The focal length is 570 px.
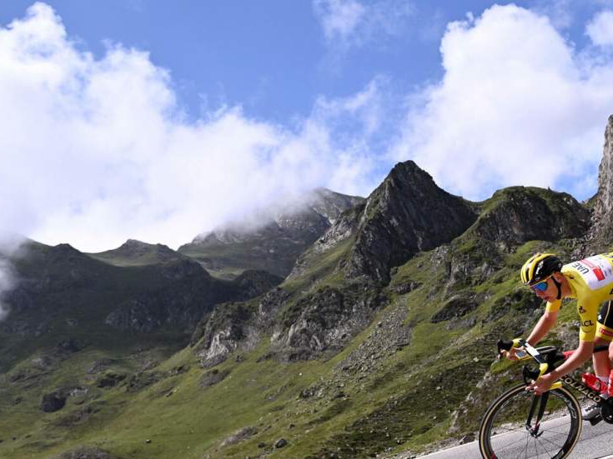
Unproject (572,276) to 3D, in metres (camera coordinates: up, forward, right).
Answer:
(-0.86, 10.11, 4.91)

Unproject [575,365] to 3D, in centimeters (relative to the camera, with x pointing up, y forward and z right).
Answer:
(-238, 963, 474)

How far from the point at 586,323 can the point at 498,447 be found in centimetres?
292

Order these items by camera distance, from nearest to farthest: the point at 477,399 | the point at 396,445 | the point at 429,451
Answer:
the point at 429,451
the point at 477,399
the point at 396,445

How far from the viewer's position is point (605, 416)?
10.2 m

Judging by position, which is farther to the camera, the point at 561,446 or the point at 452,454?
the point at 452,454

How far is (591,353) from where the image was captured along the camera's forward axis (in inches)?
394

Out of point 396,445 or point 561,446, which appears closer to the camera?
point 561,446

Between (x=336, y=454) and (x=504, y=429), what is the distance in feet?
244

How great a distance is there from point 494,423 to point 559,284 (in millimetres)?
2957

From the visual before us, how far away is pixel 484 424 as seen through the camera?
10628mm

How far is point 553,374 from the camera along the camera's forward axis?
9.77 meters

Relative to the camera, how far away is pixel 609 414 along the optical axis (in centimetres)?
1020

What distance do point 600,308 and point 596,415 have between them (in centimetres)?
200

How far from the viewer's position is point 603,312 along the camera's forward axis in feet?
33.7

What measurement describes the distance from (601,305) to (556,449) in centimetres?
289

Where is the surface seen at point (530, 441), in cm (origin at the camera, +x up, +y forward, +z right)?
(-399, 1041, 423)

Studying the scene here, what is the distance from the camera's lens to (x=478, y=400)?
154 feet

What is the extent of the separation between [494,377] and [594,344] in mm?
41670

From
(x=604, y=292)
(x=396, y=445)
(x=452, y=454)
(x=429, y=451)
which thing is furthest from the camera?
(x=396, y=445)

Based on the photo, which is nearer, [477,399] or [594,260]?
[594,260]

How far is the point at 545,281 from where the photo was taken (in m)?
10.2

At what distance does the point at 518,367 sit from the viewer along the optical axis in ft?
154
